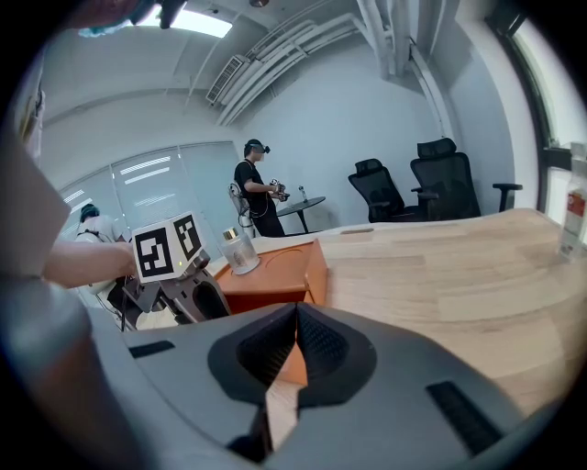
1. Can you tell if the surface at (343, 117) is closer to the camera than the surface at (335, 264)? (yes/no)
no
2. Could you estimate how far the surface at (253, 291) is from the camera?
0.217 metres
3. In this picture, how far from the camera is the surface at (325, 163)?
1.836 metres
